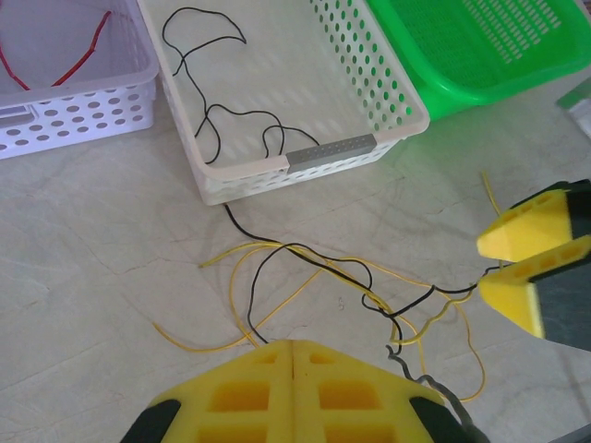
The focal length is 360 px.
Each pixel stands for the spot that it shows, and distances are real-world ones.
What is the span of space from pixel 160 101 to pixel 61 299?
0.648 feet

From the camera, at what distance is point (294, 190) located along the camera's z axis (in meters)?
0.35

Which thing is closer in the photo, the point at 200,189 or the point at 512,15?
the point at 200,189

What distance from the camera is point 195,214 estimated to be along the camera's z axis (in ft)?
1.06

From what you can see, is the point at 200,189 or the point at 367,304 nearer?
the point at 200,189

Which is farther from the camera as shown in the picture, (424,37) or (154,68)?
(424,37)

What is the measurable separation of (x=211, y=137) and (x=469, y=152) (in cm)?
30.2

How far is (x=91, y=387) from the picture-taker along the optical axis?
26.0cm

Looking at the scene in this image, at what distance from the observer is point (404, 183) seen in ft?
1.28

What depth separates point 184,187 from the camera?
328 millimetres

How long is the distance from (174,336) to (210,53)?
28.4cm

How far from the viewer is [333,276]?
1.100 feet

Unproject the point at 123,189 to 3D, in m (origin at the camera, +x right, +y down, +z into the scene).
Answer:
(-0.145, -0.029, 0.313)

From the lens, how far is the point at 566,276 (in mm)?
172

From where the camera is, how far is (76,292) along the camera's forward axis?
0.28 metres

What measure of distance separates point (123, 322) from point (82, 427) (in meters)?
0.07

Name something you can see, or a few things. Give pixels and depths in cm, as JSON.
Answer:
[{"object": "white perforated plastic basket", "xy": [304, 164], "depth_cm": 27.5}]

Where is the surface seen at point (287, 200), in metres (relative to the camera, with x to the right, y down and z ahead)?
(-0.003, -0.021, 0.349)
